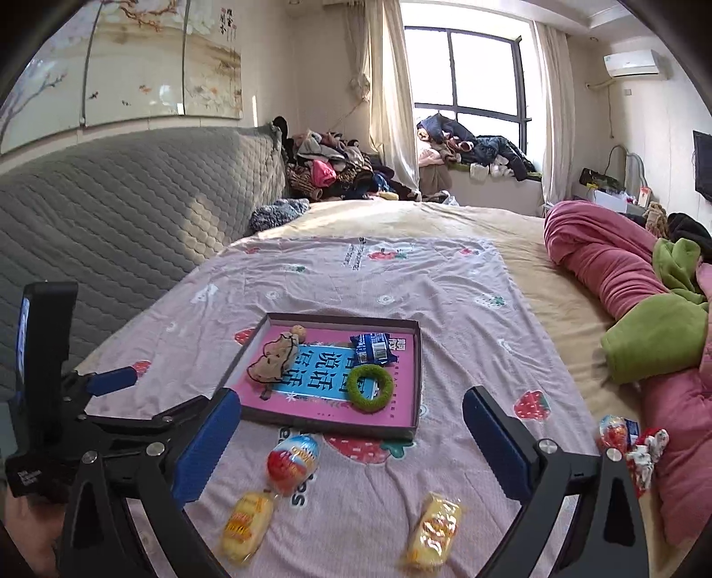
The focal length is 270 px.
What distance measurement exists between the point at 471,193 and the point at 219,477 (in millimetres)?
2913

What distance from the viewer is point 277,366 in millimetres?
402

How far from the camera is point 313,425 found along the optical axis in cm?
34.0

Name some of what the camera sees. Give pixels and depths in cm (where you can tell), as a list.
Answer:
- red-blue egg toy [293,458]: 26.4 cm
- beige hair net [273,358]
- window [485,78]
- pink-bottomed tray [414,378]
- green scrunchie [370,389]: 40.5 cm
- walnut [297,331]

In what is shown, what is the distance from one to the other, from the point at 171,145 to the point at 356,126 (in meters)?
1.932

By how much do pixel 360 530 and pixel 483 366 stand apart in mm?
321

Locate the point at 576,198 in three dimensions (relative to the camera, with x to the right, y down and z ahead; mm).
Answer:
(2429, -1230, 2051)

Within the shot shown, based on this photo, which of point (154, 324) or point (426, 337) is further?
point (154, 324)

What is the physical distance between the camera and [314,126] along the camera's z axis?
2210 mm

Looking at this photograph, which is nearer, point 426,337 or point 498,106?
point 426,337

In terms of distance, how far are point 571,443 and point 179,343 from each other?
738 millimetres

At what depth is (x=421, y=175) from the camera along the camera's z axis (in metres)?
2.346

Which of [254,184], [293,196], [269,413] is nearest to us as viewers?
[269,413]

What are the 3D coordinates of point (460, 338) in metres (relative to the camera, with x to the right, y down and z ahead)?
(0.198, 0.051, 0.480)

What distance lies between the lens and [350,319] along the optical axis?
0.519 metres

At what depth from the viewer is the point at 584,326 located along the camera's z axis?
0.475m

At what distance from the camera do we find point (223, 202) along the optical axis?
1066 millimetres

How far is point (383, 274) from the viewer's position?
0.695m
